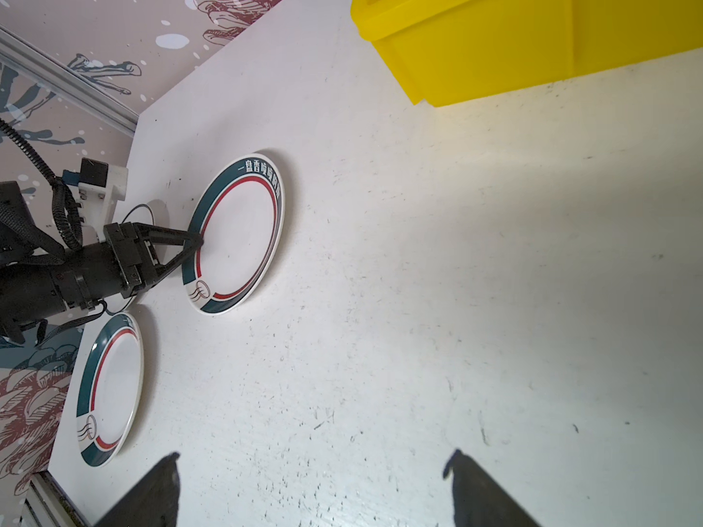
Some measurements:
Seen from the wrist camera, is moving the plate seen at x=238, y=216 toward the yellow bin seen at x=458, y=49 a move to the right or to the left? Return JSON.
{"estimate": "right"}
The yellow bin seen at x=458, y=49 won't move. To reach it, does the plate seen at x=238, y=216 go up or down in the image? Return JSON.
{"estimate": "up"}
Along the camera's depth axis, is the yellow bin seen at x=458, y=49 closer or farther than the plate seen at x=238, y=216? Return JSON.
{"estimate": "closer"}
